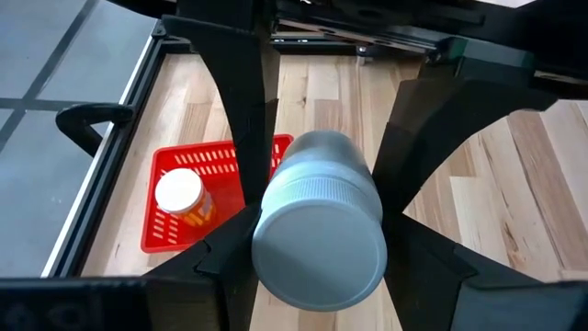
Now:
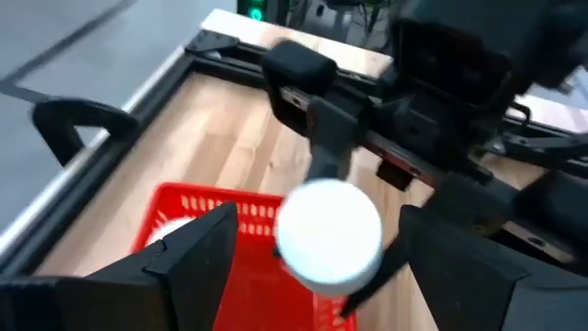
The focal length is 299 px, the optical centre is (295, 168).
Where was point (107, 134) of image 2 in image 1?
[113, 125]
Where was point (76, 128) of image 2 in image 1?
[92, 126]
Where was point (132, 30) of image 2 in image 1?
[116, 17]
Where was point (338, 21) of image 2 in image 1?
out of view
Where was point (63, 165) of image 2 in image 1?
[93, 155]
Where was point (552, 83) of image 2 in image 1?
moved
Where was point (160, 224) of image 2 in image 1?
[164, 178]
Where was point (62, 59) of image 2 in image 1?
[64, 64]
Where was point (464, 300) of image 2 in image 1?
on the gripper
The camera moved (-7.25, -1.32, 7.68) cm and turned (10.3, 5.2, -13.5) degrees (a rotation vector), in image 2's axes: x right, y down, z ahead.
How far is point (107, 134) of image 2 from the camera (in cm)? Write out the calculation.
Match in image 1: (113, 125)
Lens distortion: small
Corrected for the turn = (113, 125) rotated by (-10.3, -5.2, 13.5) degrees = (88, 132)
Disparity in x = 88 - 107 = -19 px
Pixels from centre = 88 - 295 = -207 px
Depth = (focal length × move right - pixels from centre × move ahead) / disparity = (299 × (-7.25) - (-207) × 7.68) / (-19) = (-2167.75 - (-1589.76)) / (-19) = -577.99 / (-19) = 30.4 cm
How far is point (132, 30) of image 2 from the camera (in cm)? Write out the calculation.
Match in image 1: (116, 17)
Lens distortion: small
Corrected for the turn = (116, 17) rotated by (-10.3, -5.2, 13.5) degrees = (128, 35)
Disparity in y = 35 - 30 = 5 px, too small to triangulate
Depth ≈ 195.0 cm
